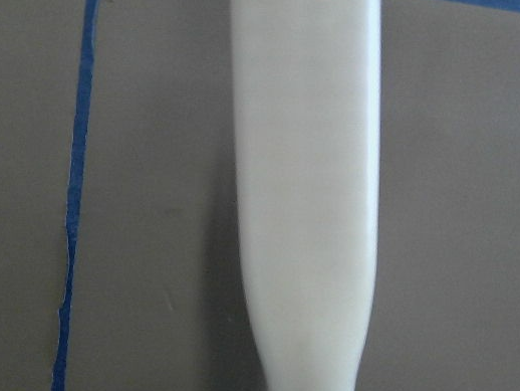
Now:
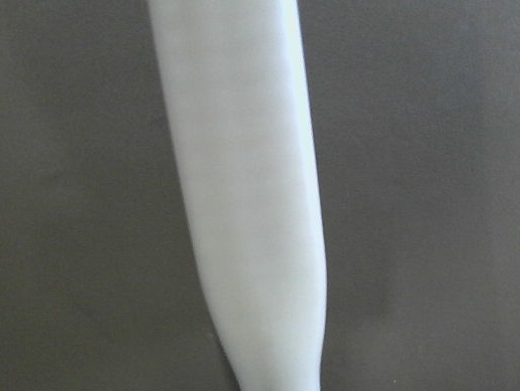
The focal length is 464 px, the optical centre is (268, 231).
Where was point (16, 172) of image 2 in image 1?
[151, 201]
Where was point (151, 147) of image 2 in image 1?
[228, 208]
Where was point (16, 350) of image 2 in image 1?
[118, 298]
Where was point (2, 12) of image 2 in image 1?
[171, 119]
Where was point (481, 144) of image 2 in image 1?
[408, 255]
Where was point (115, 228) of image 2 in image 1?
[195, 246]
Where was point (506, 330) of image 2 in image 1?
[398, 363]
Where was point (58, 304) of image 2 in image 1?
[151, 278]
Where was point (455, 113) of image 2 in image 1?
[397, 235]
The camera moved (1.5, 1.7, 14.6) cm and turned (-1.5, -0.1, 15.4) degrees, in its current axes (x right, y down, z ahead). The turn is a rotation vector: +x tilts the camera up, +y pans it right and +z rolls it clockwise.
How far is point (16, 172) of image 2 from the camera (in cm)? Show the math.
In image 1: (151, 201)
Lens distortion: small
Without the rotation = (151, 201) rotated by (1.5, 0.1, -15.4) degrees = (146, 221)
Disparity in x = 146 - 16 = 130 px
Pixels from centre = 146 - 268 = -122 px
Depth = (focal length × move right - pixels from centre × move ahead) / disparity = (464 × 1.5 - (-122) × 14.6) / 130 = (696 - (-1781.2)) / 130 = 2477.2 / 130 = 19.1 cm
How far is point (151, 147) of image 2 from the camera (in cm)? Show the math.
In image 1: (228, 208)
Lens distortion: small
Without the rotation = (228, 208) rotated by (1.5, 0.1, -15.4) degrees = (222, 207)
Disparity in x = 222 - 151 = 71 px
Pixels from centre = 222 - 268 = -46 px
Depth = (focal length × move right - pixels from centre × move ahead) / disparity = (464 × 1.5 - (-46) × 14.6) / 71 = (696 - (-671.6)) / 71 = 1367.6 / 71 = 19.3 cm
